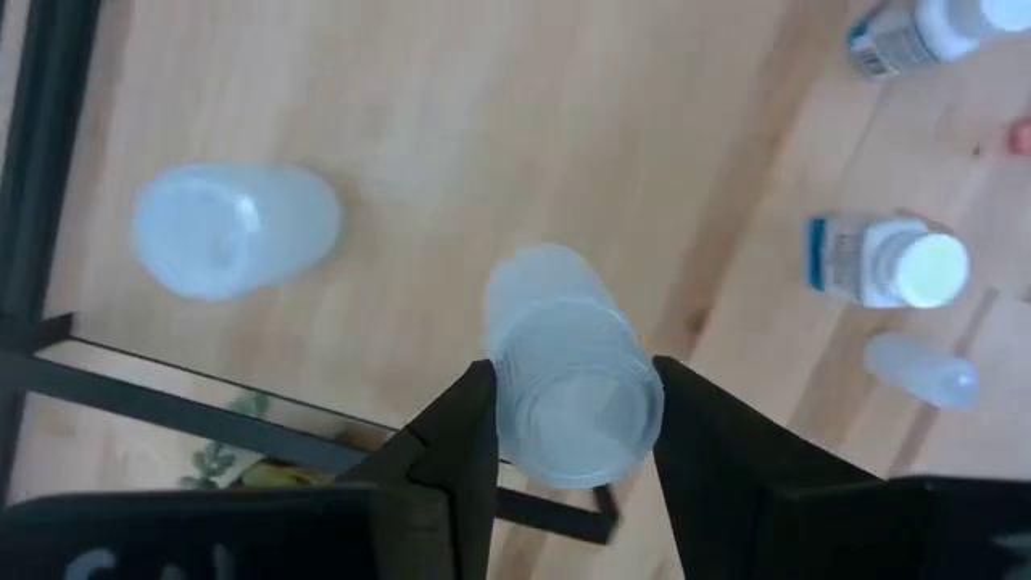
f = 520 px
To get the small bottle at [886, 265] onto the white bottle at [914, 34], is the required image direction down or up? Up.
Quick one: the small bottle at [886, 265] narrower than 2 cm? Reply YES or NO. NO.
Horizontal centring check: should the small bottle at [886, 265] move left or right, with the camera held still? Left.
